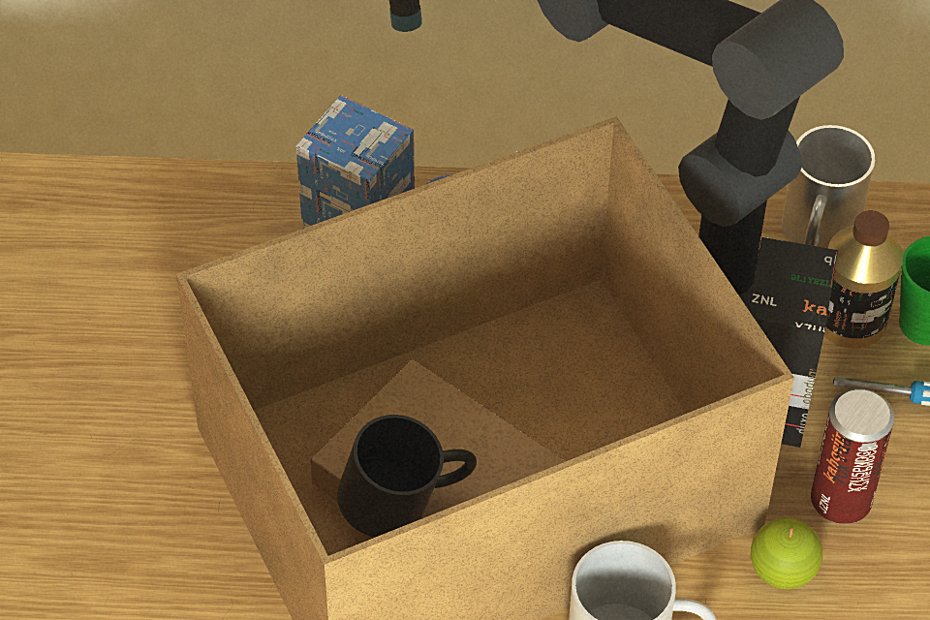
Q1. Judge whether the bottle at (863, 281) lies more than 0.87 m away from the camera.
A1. Yes

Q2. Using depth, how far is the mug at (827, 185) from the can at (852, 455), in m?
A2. 0.30

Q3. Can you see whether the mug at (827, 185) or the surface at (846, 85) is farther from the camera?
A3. surface at (846, 85)

